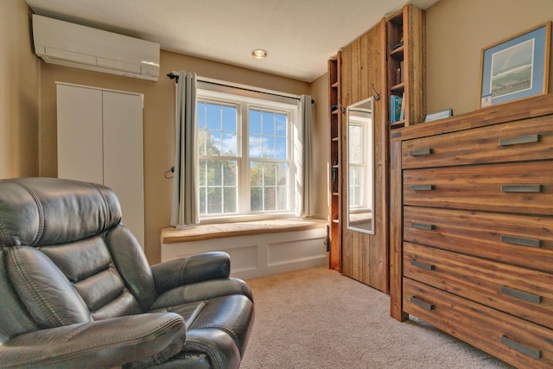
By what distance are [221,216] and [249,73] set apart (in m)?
1.91

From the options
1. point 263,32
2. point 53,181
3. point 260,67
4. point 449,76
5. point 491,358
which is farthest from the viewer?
point 260,67

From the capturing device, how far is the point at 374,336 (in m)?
1.70

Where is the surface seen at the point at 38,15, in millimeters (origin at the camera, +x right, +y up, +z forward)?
(-2037, 1442, 2162)

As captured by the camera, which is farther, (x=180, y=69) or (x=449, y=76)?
(x=180, y=69)

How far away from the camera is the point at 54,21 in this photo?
86.6 inches

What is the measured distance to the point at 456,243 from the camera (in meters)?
1.54

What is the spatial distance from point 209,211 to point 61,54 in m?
2.07

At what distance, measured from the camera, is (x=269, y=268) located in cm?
292

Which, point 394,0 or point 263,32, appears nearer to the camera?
point 394,0

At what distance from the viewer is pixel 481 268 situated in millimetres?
1419

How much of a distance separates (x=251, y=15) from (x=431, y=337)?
2.89 m

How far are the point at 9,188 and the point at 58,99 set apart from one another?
5.75ft

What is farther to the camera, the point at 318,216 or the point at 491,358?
the point at 318,216

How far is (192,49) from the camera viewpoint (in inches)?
112

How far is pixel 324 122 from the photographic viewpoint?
11.6 ft

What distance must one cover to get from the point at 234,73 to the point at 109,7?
1.39m

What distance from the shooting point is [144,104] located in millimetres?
2768

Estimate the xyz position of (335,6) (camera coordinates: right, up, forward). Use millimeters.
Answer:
(509, 1530, 2172)

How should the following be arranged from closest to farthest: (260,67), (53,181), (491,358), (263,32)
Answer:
(53,181) < (491,358) < (263,32) < (260,67)

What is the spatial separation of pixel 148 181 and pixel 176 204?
413mm

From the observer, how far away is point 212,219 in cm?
313

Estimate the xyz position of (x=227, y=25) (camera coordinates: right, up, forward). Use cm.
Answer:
(-47, 152, 242)
